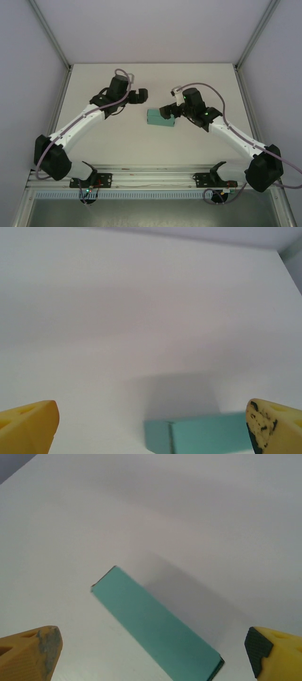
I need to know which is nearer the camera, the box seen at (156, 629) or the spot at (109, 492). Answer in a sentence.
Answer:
The box seen at (156, 629) is the nearer one.
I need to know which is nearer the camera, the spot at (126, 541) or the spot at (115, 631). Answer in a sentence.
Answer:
The spot at (115, 631) is the nearer one.
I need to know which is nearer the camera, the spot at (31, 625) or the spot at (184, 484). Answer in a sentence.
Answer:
The spot at (31, 625) is the nearer one.
